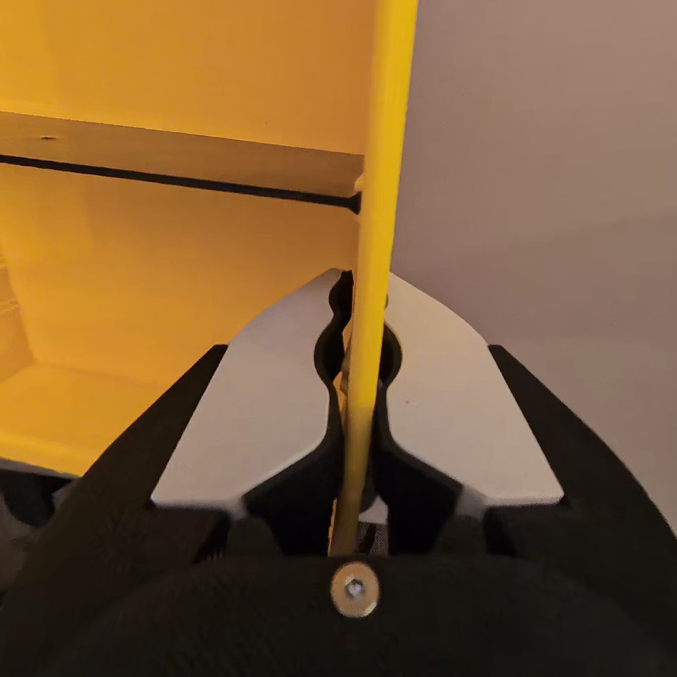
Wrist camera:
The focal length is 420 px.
Looking through the camera, the surface at 580,295 is about 299 mm away.
The distance of the surface at 431,318 from the surface at 580,295 is about 253 mm.
When the surface at 432,416 and the surface at 33,184 are compared by camera distance, the farther is the surface at 33,184.
In the real scene, the surface at 432,416 and the surface at 339,37 are separated by 128 mm, point to point.
A straight line from the surface at 33,184 to the surface at 395,406 would be 192 mm long.
Along the camera's viewing axis, the surface at 339,37 is 130 mm out.
